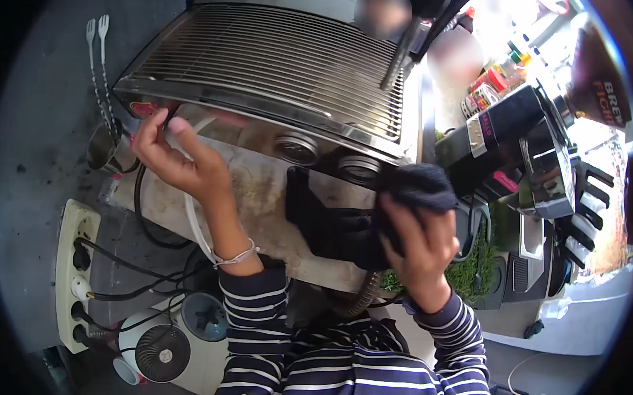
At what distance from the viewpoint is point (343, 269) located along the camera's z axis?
28.3cm

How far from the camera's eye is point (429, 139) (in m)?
0.194

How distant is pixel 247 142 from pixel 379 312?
18.21 inches

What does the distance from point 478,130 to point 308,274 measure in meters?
0.306

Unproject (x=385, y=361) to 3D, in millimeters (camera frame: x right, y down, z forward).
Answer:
(88, 207, 200)

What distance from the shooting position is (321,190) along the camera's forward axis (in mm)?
303

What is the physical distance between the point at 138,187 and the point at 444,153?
465 mm

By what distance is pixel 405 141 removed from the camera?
17.3 cm

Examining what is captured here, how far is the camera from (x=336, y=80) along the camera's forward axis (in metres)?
0.174

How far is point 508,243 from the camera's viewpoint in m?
0.344

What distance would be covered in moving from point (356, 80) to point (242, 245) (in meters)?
0.208

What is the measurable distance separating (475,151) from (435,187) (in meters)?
0.144

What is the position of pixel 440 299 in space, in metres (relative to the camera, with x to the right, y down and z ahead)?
(0.142, 0.117, 0.194)

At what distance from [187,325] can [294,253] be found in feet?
0.821

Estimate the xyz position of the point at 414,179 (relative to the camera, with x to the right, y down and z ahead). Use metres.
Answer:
(0.077, -0.014, 0.155)

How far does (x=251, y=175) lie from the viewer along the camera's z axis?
0.939 feet

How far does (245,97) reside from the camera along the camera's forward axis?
0.155 m

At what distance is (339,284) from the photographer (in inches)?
10.94
